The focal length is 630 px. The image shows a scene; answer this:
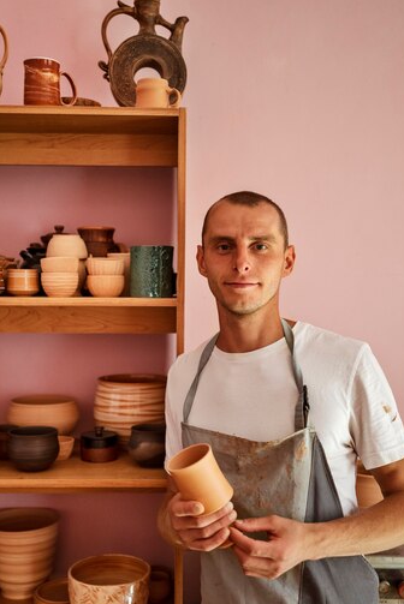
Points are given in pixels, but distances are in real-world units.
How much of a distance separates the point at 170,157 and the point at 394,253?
2.98ft

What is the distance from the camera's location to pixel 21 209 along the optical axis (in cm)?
236

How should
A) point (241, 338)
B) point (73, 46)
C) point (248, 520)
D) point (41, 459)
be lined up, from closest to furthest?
point (248, 520) < point (241, 338) < point (41, 459) < point (73, 46)

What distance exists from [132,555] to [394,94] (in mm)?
1997

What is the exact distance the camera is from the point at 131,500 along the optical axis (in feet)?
7.85

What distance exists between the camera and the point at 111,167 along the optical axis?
2357mm

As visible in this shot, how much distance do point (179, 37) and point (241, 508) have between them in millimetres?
1530

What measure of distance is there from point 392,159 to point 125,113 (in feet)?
3.37

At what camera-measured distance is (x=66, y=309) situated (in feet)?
7.59

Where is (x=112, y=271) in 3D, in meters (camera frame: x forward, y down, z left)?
(2.03, -0.10, 0.29)

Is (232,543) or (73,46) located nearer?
(232,543)

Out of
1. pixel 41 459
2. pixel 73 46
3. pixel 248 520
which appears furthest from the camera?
pixel 73 46

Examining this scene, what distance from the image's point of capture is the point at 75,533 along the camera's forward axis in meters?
2.39

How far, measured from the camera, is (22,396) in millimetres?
2339

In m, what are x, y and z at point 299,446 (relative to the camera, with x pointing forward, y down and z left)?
(1.49, 0.34, -0.23)

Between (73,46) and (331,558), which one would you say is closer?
(331,558)

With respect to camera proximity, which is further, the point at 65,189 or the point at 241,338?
the point at 65,189

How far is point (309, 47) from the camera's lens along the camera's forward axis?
237 cm

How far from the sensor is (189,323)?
239 cm

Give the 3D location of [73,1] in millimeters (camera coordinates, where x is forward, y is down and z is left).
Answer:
(2336, -1099, 469)

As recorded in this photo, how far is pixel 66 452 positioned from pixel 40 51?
1.46 meters

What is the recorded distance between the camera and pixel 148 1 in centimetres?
211

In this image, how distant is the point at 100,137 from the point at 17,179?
351 millimetres
